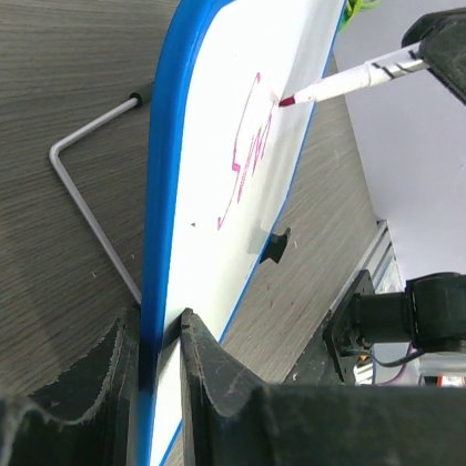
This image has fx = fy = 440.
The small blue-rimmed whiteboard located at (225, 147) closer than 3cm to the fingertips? no
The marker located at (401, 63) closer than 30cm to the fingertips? yes
